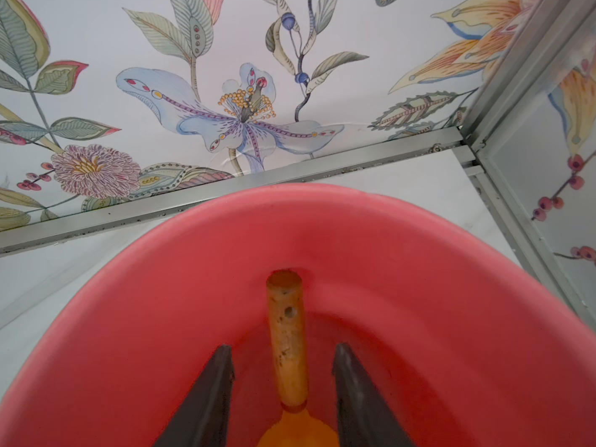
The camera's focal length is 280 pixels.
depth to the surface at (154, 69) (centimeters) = 22.9
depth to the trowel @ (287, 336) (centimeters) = 17.0
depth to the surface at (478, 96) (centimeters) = 34.8
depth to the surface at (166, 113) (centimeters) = 27.0
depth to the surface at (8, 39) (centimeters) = 18.4
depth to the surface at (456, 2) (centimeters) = 24.0
